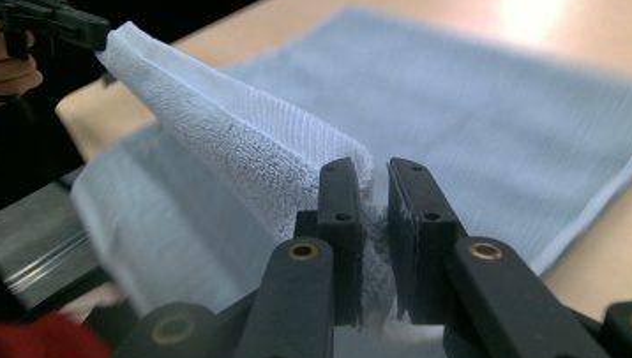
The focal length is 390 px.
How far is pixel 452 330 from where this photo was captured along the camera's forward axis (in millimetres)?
74

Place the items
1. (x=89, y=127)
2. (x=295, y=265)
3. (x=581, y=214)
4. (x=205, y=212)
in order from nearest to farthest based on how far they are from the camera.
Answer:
(x=295, y=265), (x=581, y=214), (x=205, y=212), (x=89, y=127)

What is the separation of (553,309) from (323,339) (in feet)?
0.109

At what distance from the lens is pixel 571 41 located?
34.5 cm

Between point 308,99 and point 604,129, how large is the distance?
250 millimetres

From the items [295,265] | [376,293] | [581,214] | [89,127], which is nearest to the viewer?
[295,265]

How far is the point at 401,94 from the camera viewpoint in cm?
34.9

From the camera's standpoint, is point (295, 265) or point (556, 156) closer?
point (295, 265)

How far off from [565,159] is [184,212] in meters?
0.279

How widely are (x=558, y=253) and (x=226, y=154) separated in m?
0.182

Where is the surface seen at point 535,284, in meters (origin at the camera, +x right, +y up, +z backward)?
(0.035, -0.017, -0.059)

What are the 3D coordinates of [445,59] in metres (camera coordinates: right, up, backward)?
(0.129, 0.119, -0.371)

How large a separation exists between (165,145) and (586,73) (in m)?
0.379

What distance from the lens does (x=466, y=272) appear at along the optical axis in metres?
0.064

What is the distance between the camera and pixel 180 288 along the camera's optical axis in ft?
0.852

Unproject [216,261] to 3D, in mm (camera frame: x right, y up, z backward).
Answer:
(-67, -56, -266)

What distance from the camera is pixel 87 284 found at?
1.325 ft

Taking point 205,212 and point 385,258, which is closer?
point 385,258

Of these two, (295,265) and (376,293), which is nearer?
(295,265)

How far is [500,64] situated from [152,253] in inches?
13.21

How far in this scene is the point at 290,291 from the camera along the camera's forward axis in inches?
2.39

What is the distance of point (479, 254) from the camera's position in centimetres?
6.8

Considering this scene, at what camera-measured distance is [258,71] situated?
1.469 feet
